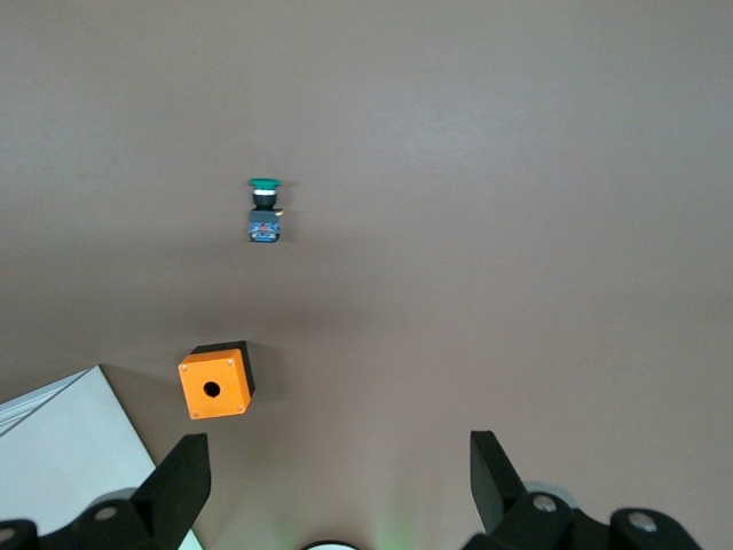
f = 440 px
how far is the orange box at (218, 380) off the gripper centerline, left or right? Tell me briefly. Answer: For the orange box at (218, 380): 178 millimetres to the left.
Would moving the gripper 700 millimetres in its pointing direction leave it still before the orange box at (218, 380)? Answer: no
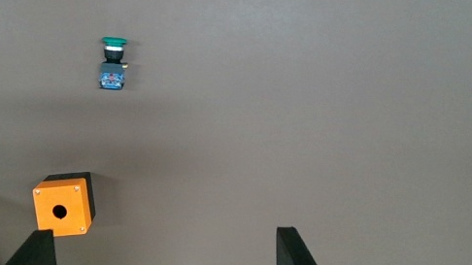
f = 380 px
how far is the orange box at (64, 196) off the gripper centerline, left or right? Tell me briefly. Answer: For the orange box at (64, 196): 175 millimetres to the left.
Would moving the gripper 500 millimetres in its pointing direction leave it still before the orange box at (64, 196)? Answer: no
